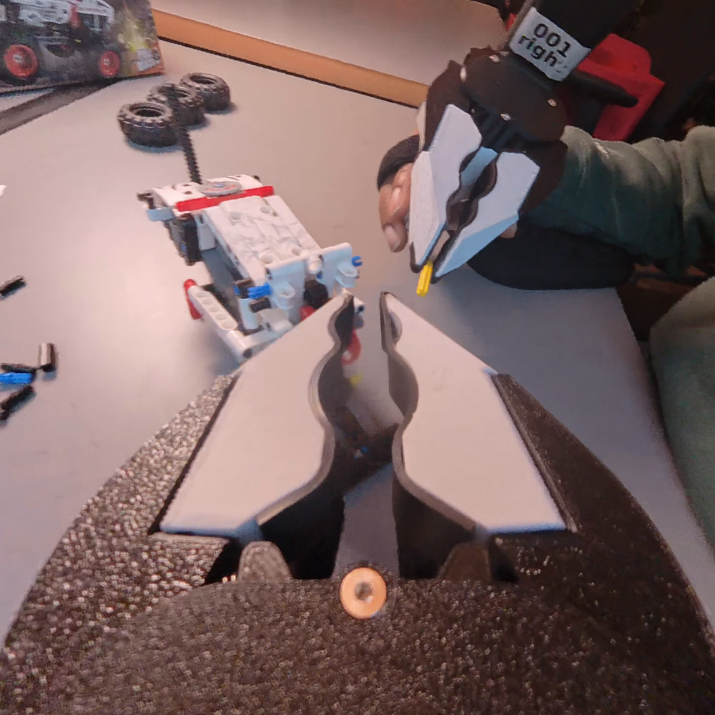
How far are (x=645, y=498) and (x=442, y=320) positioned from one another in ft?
0.55

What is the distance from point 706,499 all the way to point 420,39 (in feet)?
2.96

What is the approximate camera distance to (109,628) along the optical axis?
55 mm

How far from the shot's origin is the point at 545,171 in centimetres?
22.3

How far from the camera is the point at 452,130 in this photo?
20.9 cm

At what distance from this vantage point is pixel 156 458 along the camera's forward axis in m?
0.08

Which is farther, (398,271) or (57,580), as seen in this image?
(398,271)

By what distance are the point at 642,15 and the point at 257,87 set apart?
294.2 centimetres

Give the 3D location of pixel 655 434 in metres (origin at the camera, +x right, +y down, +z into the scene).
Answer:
(0.202, 0.051, 0.263)

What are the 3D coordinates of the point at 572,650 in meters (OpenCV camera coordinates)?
(0.026, 0.034, 0.047)

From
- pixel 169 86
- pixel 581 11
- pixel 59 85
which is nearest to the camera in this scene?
pixel 581 11

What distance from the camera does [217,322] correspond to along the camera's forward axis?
0.637 feet

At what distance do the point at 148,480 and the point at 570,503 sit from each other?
2.91 inches

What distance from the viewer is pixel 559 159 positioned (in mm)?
228

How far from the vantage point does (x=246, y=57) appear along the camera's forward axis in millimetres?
590

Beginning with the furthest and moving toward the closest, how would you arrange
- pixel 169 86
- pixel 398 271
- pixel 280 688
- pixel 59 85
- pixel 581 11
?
pixel 59 85 > pixel 398 271 > pixel 169 86 > pixel 581 11 > pixel 280 688

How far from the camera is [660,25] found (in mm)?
961

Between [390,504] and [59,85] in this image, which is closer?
[390,504]

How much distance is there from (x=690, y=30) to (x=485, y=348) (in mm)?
1167

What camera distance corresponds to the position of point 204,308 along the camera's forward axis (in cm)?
20.2

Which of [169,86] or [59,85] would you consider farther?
[59,85]

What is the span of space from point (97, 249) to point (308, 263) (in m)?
0.21

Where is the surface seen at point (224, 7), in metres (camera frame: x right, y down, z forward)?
(-0.221, -0.591, 0.652)
